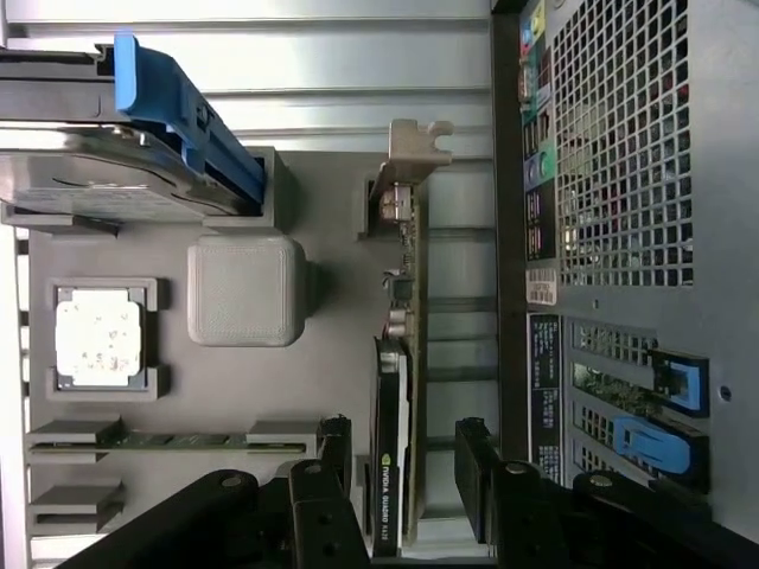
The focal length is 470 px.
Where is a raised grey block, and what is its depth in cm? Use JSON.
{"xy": [246, 291], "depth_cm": 11.9}
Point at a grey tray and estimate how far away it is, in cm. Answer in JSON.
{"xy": [333, 213], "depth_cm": 26.1}
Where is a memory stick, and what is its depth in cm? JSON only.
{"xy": [179, 442], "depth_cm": 24.3}
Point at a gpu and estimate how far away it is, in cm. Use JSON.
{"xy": [397, 357], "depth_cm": 18.6}
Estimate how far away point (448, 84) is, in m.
0.265
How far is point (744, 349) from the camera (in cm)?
10.9
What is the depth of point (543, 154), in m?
0.225
